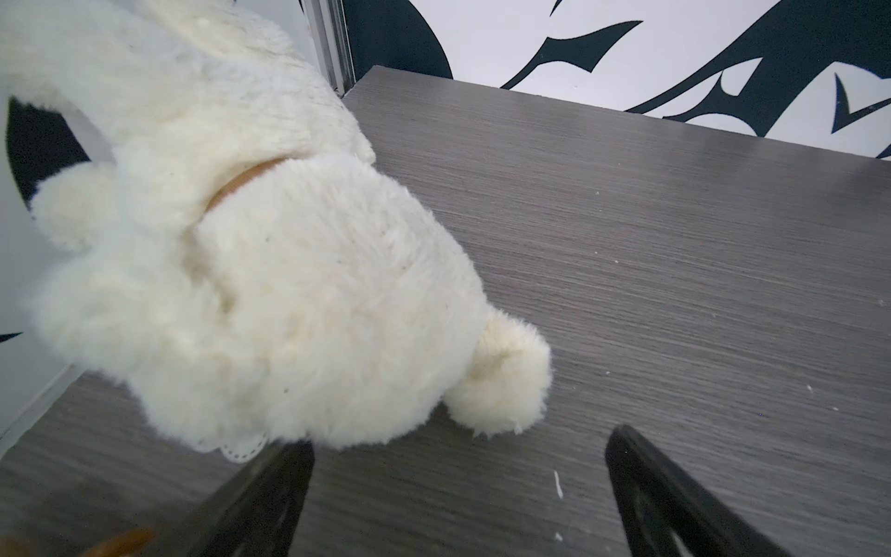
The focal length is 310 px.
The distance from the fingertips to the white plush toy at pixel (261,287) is 7.0 cm.
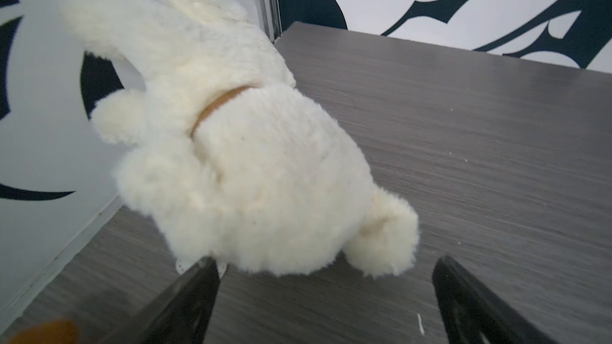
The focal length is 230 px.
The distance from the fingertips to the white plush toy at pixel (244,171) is 5.1 cm.
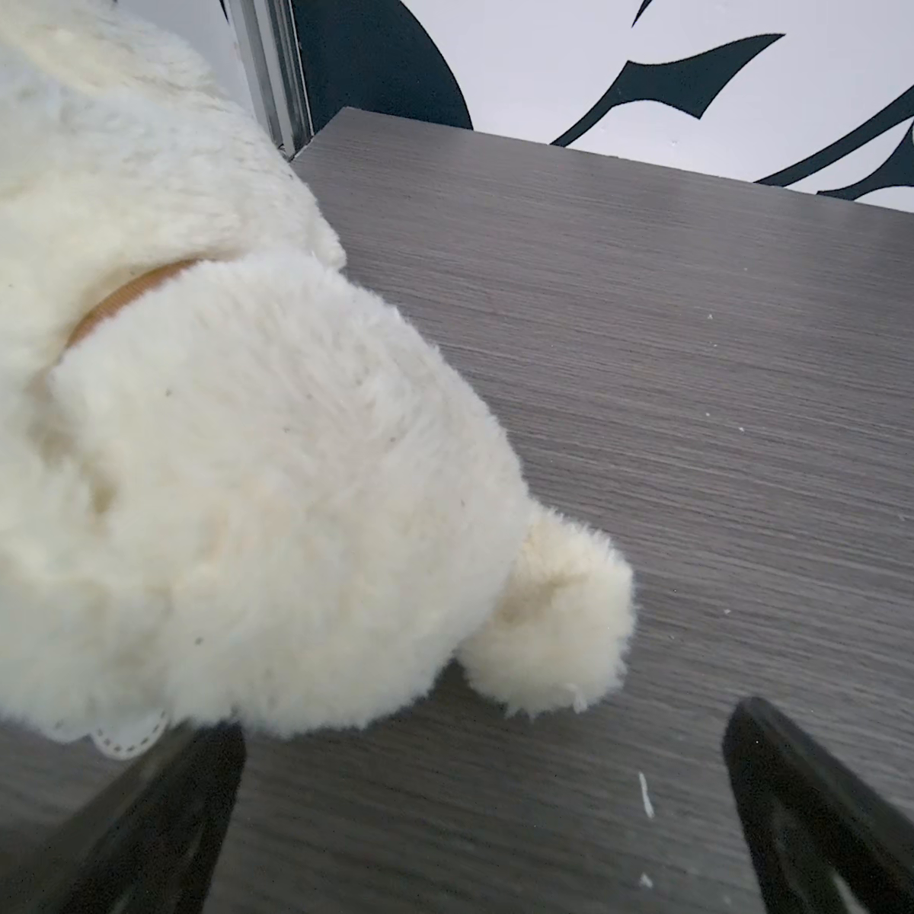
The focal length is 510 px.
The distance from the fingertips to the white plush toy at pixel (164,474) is 6.9 cm.
